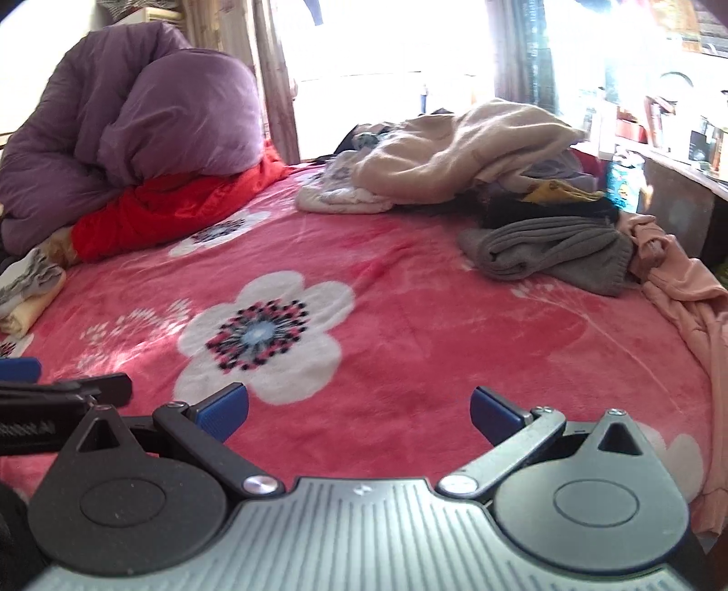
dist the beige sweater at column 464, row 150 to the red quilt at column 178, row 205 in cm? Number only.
60.3

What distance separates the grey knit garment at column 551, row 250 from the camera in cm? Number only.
39.2

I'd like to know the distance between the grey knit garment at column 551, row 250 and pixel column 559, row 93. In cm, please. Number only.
186.2

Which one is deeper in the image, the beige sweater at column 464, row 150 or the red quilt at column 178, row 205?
red quilt

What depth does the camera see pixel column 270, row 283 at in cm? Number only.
45.2

